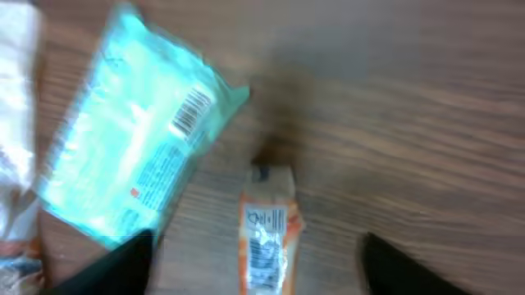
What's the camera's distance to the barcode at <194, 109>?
14.2 centimetres.

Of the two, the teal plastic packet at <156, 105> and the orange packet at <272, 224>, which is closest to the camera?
The orange packet.

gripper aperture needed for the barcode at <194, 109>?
1.2 centimetres.

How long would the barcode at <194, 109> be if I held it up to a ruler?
2.4 centimetres.

